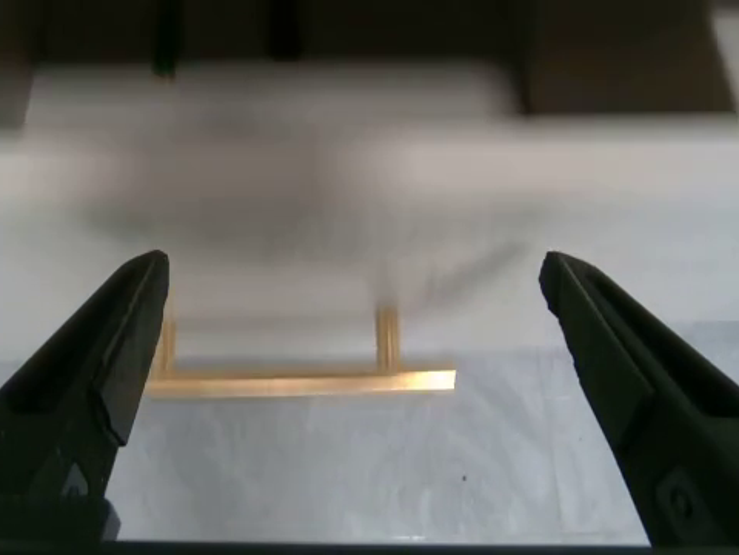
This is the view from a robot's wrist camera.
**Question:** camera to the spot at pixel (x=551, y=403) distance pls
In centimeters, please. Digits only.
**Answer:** 59.5

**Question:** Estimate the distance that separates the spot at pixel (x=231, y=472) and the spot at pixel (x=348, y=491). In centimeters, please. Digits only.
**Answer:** 13.1

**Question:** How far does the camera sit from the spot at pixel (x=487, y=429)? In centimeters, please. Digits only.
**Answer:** 58.0

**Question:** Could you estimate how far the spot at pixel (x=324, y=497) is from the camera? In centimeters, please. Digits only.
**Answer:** 54.7

